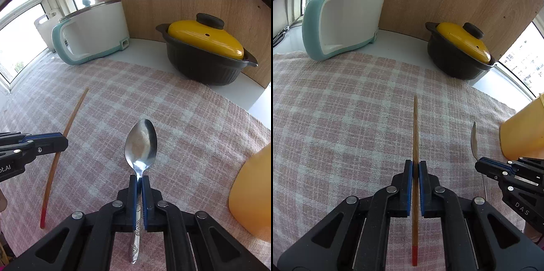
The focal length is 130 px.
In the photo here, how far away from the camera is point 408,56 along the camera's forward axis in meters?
0.24

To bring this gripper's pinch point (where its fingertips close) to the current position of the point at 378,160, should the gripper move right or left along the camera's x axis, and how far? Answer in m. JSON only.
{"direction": "left", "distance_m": 0.043}

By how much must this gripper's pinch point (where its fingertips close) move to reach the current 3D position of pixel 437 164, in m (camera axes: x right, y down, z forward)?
(0.034, 0.010, 0.043)

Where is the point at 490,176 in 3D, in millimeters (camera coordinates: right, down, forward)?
(108, 56, 139)

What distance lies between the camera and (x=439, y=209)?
0.07m

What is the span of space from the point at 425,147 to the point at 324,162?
0.451ft

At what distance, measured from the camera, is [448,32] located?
18.3 centimetres

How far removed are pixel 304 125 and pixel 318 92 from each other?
0.06 m

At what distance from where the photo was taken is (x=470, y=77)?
0.810 ft

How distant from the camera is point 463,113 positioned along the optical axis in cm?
22.4

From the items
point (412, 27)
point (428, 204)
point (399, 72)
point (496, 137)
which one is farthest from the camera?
point (412, 27)

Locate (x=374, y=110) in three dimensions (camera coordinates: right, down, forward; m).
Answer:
(-0.048, -0.035, 0.176)

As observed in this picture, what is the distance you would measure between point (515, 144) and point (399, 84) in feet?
0.83

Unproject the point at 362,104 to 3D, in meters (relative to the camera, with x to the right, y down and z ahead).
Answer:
(-0.066, -0.044, 0.174)

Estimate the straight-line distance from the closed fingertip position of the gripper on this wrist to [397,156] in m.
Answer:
0.04

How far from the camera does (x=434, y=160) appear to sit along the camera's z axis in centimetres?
17.5

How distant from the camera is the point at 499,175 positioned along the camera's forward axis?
12.7 cm

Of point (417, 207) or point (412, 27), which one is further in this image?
point (412, 27)

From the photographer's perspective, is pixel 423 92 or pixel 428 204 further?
pixel 423 92

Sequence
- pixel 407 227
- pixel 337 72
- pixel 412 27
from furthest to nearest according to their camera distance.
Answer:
1. pixel 412 27
2. pixel 337 72
3. pixel 407 227

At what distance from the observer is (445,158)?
0.595 ft

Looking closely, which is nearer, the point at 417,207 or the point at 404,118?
the point at 417,207

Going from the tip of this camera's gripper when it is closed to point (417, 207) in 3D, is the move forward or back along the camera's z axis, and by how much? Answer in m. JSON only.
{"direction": "back", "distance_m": 0.024}

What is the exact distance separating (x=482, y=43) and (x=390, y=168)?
0.31 metres

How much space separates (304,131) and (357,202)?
13.8 centimetres

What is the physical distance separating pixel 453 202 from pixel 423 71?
0.784 ft

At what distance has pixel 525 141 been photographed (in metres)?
0.17
